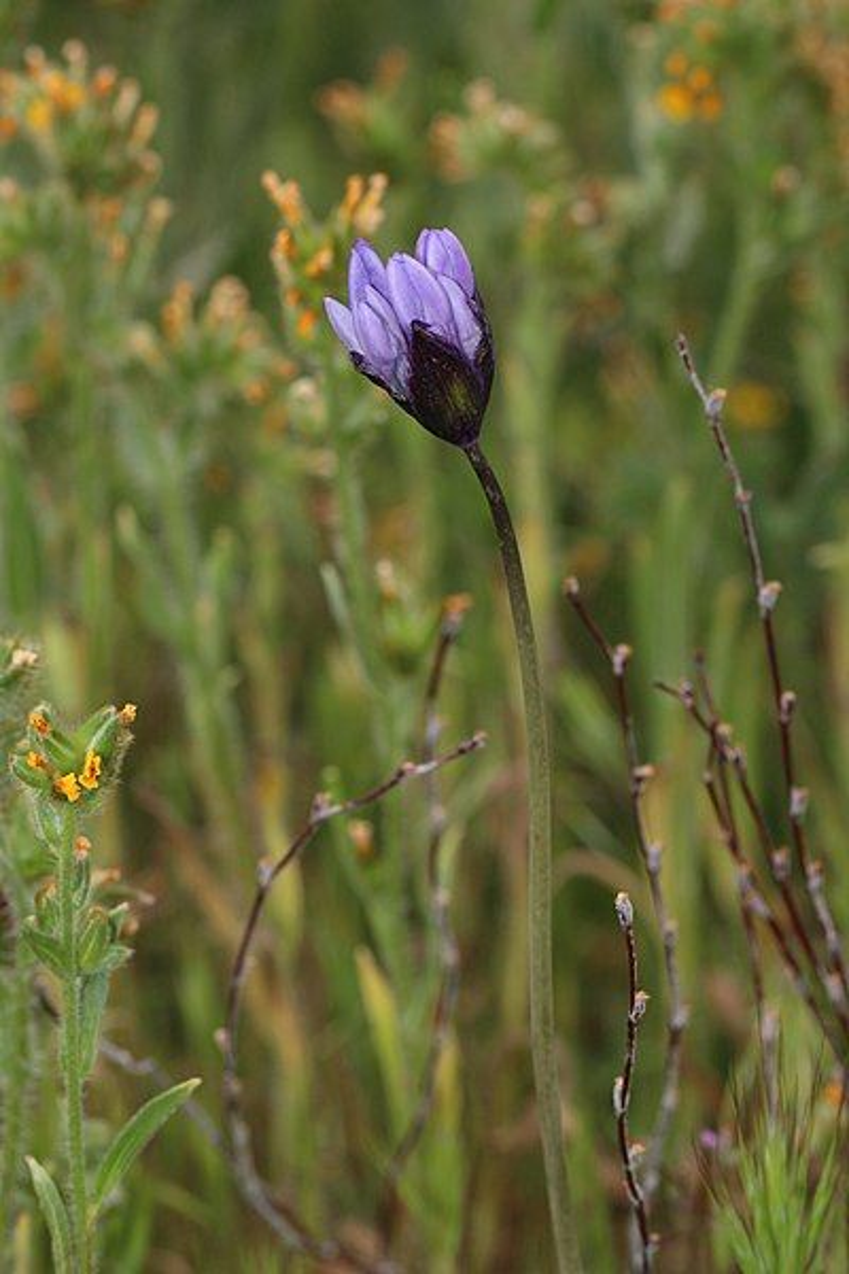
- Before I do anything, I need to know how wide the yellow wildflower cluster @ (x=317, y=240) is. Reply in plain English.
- The yellow wildflower cluster @ (x=317, y=240) measures 0.015 metres across.
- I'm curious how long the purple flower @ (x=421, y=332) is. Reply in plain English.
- In the real world, the longest dimension of the purple flower @ (x=421, y=332) is about 0.026 metres.
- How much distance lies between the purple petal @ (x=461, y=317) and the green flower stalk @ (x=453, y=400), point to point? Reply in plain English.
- Taking depth into account, the purple petal @ (x=461, y=317) and the green flower stalk @ (x=453, y=400) are 0.010 metres apart.
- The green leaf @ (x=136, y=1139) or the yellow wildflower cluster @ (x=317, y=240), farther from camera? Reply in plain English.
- Looking at the green leaf @ (x=136, y=1139) and the yellow wildflower cluster @ (x=317, y=240), the one further back is the yellow wildflower cluster.
